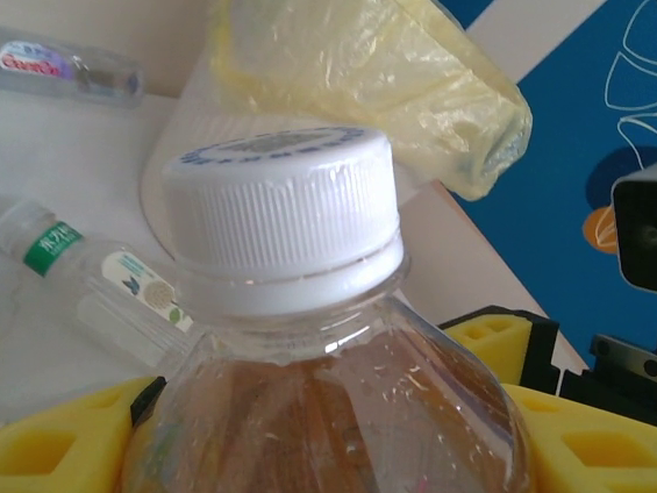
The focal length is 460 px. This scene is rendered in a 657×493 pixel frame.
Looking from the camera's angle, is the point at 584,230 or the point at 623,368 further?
the point at 584,230

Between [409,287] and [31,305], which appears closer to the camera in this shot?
[31,305]

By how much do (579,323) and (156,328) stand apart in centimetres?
55.0

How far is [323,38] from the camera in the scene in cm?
27.6

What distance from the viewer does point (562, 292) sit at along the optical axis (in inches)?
24.61

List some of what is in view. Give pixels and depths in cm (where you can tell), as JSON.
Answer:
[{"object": "white cap", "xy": [281, 220], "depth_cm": 5.7}, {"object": "clear plastic bottle", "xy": [319, 423]}]

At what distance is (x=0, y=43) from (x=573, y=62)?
63.8cm

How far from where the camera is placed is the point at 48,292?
33.6 centimetres

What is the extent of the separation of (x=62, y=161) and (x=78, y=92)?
3.84 inches

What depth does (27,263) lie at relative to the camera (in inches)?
12.42

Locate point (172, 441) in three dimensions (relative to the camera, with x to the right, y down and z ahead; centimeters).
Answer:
(-2.0, 2.5, 5.8)

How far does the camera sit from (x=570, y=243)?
61.2 cm

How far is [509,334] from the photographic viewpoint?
0.182 meters

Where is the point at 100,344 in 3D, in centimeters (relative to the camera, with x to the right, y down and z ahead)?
(-17.0, 7.3, 33.8)

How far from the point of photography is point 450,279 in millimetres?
710

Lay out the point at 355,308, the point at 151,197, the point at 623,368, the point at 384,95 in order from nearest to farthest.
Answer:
the point at 355,308 → the point at 623,368 → the point at 384,95 → the point at 151,197

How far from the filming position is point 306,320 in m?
0.059

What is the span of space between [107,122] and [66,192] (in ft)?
0.413
